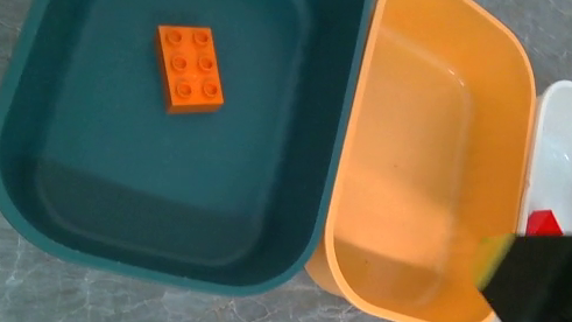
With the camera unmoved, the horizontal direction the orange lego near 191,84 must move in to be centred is right.
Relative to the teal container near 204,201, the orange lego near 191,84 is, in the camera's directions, 0.003 meters left, 0.069 meters up and 0.019 meters back.
